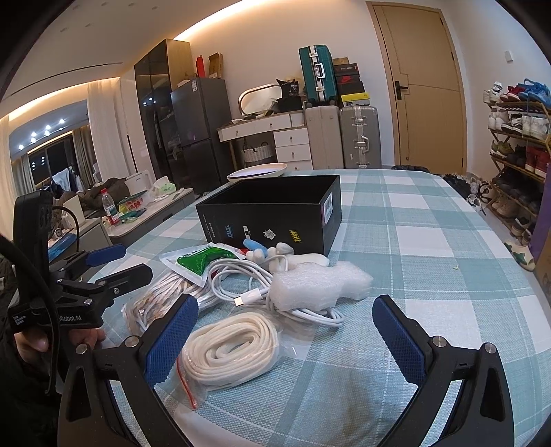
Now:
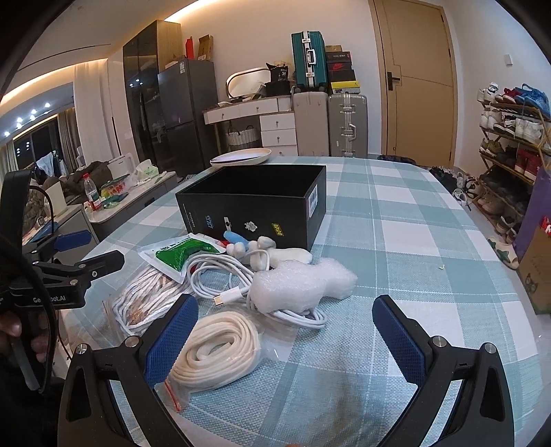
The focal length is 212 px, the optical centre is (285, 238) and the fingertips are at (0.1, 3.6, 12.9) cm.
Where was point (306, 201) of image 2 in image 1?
[321, 208]
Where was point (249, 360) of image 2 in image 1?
[268, 358]
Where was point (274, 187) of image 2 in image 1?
[290, 198]
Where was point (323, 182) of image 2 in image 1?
[337, 191]
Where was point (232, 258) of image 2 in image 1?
[252, 262]
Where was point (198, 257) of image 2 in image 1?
[219, 262]
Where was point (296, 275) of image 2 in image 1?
[315, 274]
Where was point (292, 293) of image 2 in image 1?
[310, 291]
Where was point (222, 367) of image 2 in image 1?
[240, 365]
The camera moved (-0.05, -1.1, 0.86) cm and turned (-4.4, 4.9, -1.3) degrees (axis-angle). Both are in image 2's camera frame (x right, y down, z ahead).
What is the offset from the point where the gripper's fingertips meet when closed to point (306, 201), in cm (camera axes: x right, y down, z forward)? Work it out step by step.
Same point in image 1: (321, 208)
Lens distortion: small
With the camera's turn undone = (321, 208) rotated by (4.4, -4.9, 1.3) degrees = (304, 192)
Shift in y = 192 − 201 = -9 px, too small to triangulate
Depth by eye ≈ 20.1 cm
Right of the camera = (x − centre x) × depth / focal length = (306 − 285) × 20.1 / 212 = 2.0 cm
Down from the camera = (y − centre y) × depth / focal length = (201 − 238) × 20.1 / 212 = -3.5 cm
From the fingertips = (right, down, depth) − fingertips = (2.0, -3.5, 20.1) − (0.1, 3.6, 12.9) = (1.9, -7.1, 7.2) cm
Would closing now pinch that exact spot? no
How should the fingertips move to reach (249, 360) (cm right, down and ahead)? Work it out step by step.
Same point in image 1: (268, 358)
Lens distortion: too large to triangulate
Depth by eye ≈ 12.4 cm
Right of the camera ≈ -2.4 cm
Down from the camera ≈ 8.2 cm
From the fingertips = (right, down, depth) − fingertips = (-2.4, 8.2, 12.4) − (0.1, 3.6, 12.9) = (-2.5, 4.6, -0.5) cm
Would closing now pinch that exact spot? no
